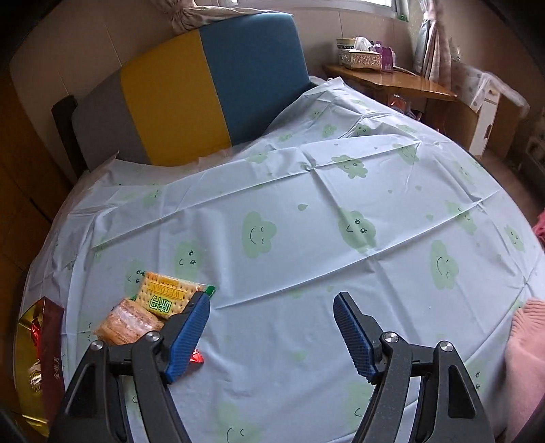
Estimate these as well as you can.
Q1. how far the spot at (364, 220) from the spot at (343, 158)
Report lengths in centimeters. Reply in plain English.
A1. My estimate is 13.3 cm.

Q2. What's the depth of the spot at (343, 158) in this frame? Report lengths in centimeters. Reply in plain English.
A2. Somewhere near 31.8 cm.

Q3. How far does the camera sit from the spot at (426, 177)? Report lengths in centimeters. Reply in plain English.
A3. 26.7 cm, roughly.

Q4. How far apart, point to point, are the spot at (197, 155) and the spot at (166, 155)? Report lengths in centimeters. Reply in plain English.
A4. Roughly 14.4 cm.

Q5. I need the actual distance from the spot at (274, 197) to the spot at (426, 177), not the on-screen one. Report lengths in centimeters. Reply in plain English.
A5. My estimate is 26.0 cm.

